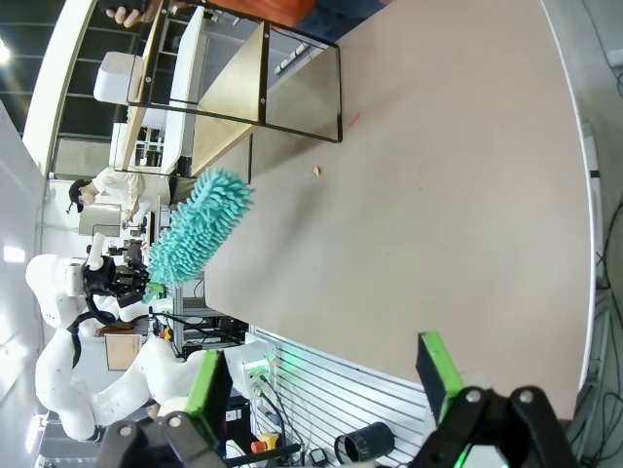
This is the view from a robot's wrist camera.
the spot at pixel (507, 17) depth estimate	32.2 centimetres.
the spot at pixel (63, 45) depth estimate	426.5 centimetres.
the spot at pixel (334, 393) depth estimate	81.7 centimetres.
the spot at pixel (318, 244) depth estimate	65.0 centimetres.
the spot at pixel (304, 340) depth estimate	67.9 centimetres.
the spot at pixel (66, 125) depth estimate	471.6 centimetres.
